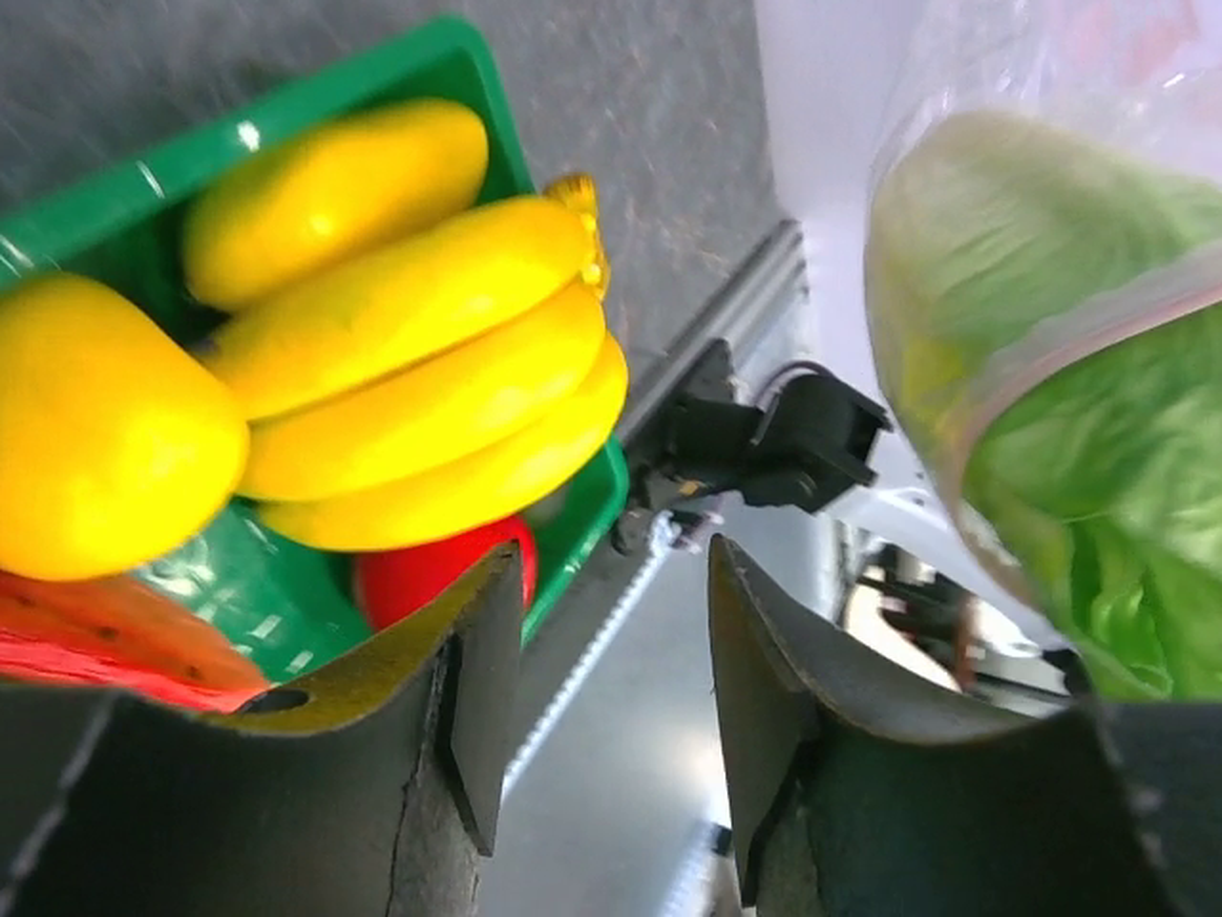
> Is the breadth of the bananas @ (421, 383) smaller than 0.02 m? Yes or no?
No.
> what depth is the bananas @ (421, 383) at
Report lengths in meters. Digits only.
0.248
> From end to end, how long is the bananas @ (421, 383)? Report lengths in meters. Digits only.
0.140
